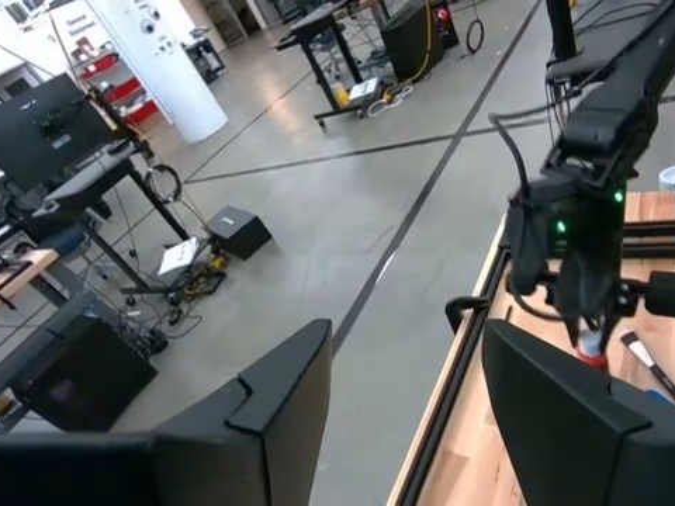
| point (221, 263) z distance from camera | 11 feet. |
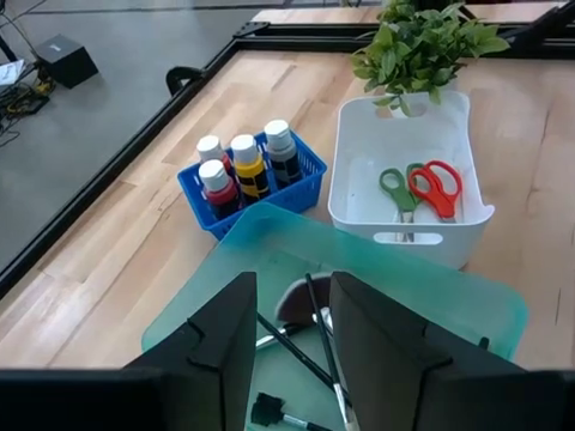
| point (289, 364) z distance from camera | 1 foot. |
